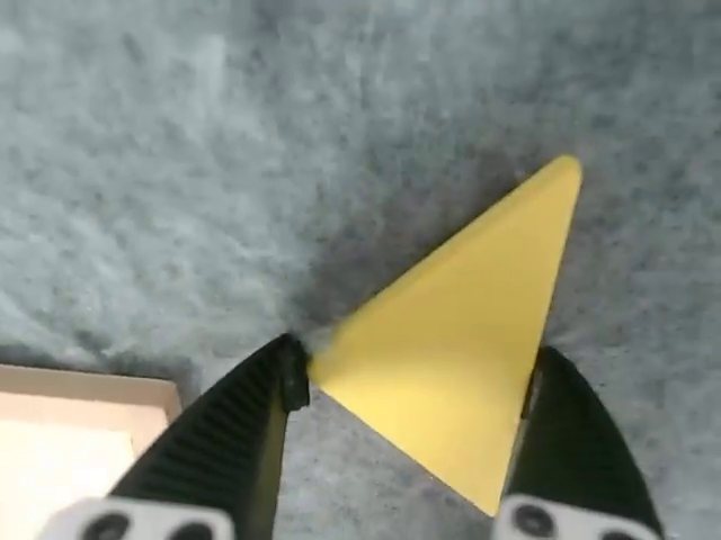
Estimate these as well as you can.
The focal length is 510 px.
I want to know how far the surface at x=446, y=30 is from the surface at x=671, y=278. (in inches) ~2.6 in
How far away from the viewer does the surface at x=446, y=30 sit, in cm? ~8.2 cm
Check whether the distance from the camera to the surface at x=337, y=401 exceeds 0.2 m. No
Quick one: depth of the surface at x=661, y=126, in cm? ~8.7 cm
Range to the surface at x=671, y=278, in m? ~0.101 m
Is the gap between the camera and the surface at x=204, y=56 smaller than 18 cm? Yes
